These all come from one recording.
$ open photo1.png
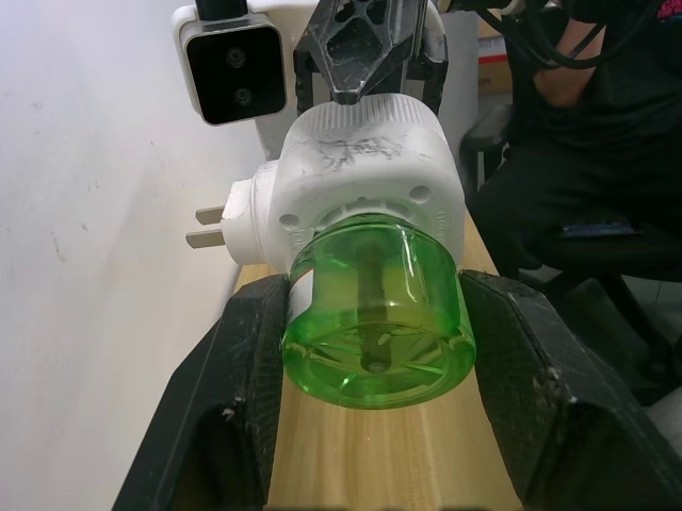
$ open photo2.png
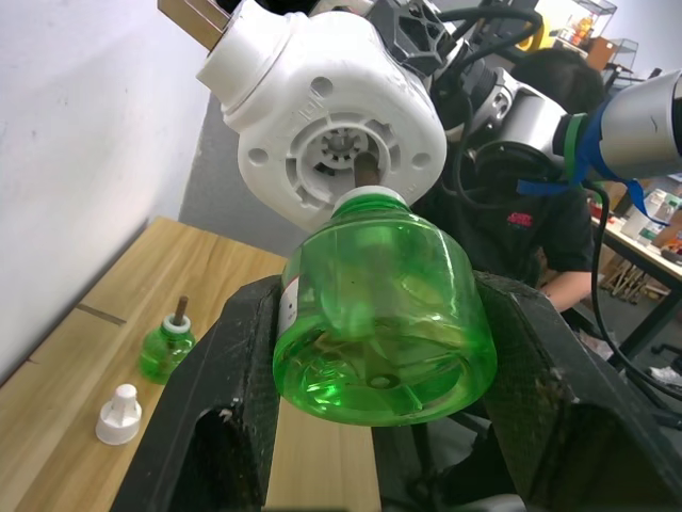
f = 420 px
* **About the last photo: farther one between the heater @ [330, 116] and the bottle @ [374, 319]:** the heater
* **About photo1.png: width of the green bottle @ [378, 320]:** 0.035m
